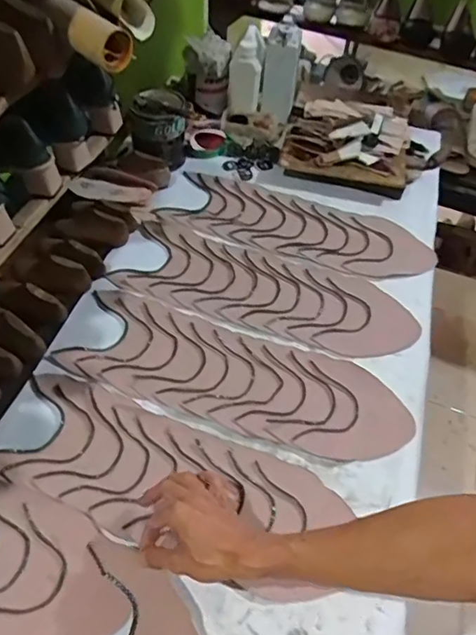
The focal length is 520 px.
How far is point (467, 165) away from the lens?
1.365m

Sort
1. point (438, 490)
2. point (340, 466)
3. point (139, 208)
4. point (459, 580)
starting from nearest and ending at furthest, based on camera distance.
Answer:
point (459, 580), point (340, 466), point (139, 208), point (438, 490)

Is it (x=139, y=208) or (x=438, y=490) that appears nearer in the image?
(x=139, y=208)

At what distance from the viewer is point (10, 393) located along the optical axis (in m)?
0.761

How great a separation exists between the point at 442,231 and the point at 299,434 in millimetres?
1073

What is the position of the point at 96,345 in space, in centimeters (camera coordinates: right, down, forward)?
(-22.1, 4.3, 81.4)

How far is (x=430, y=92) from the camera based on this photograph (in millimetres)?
1574

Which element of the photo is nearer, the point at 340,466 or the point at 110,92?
the point at 340,466

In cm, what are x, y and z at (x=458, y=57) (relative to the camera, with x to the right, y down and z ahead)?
(53.7, -63.5, 126.1)

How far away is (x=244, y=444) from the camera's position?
28.46 inches

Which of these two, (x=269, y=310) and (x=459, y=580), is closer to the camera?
(x=459, y=580)

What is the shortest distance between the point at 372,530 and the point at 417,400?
0.393 meters

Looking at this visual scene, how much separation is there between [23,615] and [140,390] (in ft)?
1.004

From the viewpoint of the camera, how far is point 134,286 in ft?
2.924

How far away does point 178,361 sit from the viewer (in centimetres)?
80.0

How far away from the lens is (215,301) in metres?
0.877

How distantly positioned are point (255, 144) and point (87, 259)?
1.536ft

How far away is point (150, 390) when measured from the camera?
76.8 centimetres

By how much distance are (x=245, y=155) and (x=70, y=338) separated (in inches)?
22.16

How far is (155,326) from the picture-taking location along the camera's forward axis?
2.751 ft

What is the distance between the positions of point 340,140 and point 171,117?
1.118 ft

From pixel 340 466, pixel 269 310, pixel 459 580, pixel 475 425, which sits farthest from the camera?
pixel 475 425

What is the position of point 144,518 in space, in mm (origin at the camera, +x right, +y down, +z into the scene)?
(-119, 255, 660)
